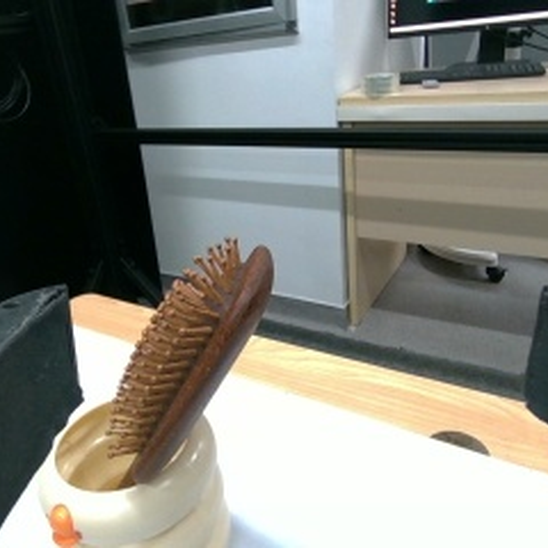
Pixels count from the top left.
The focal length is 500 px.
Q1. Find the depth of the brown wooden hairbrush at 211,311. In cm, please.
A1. 20.9

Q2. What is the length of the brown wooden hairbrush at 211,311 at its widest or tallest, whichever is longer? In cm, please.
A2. 10.9

